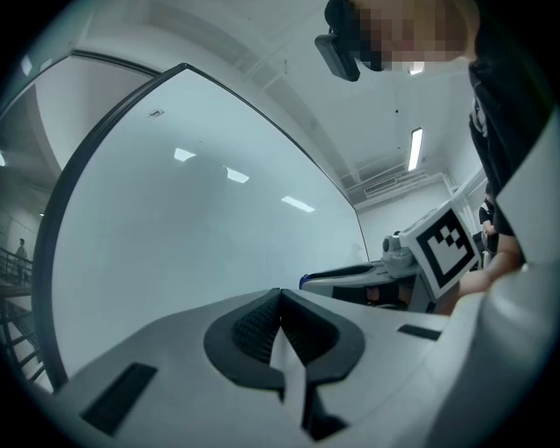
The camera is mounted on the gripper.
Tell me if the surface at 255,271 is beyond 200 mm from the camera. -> no
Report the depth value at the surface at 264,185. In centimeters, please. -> roughly 21.7 cm
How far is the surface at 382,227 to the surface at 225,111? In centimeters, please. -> roughly 448.5 cm
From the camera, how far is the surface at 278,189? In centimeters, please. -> roughly 24.3 cm
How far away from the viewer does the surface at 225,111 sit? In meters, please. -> roughly 0.198 m
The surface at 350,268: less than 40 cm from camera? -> yes
